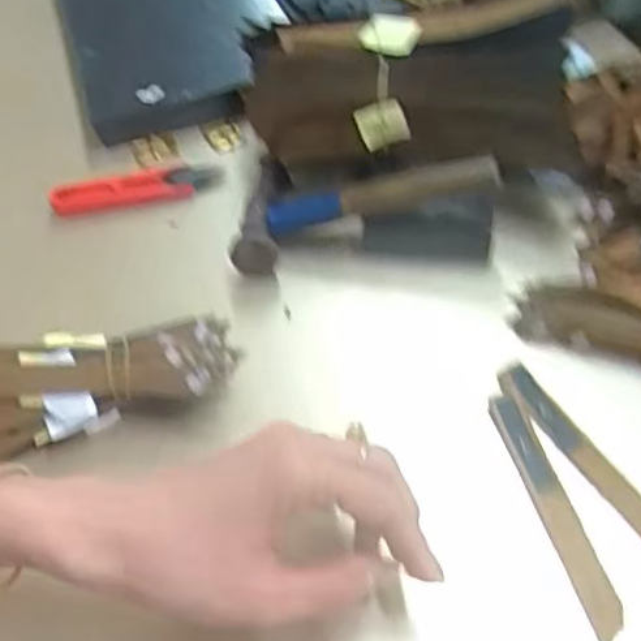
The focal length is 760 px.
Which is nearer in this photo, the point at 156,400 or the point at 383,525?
the point at 383,525

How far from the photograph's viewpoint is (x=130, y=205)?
0.518 m

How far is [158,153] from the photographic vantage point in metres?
0.548

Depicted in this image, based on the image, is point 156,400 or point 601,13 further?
point 601,13

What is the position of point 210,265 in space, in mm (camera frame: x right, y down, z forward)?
(-73, -37, 503)

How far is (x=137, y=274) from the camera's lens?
0.513m

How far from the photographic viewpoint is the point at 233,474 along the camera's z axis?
0.291 meters

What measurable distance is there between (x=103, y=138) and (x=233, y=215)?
5.39 inches

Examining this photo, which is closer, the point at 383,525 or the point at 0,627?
the point at 383,525

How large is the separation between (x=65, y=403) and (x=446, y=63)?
30.5cm

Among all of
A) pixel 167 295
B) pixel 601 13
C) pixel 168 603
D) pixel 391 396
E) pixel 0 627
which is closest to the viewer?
pixel 168 603

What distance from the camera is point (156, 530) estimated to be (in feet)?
0.923

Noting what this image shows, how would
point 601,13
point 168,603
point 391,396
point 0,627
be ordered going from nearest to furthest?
point 168,603
point 0,627
point 391,396
point 601,13

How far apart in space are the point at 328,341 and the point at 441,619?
0.165 metres

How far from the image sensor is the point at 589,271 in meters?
0.425

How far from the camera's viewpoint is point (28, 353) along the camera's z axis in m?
0.389

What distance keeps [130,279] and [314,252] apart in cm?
13.3

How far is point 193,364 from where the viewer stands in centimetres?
38.5

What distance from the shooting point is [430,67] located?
0.477m

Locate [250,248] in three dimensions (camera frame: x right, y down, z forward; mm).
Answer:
(-42, -43, 452)

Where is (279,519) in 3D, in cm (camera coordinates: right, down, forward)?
(-1.5, 7.4, 28.5)

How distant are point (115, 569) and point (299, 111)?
290 mm

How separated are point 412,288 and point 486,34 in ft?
0.540
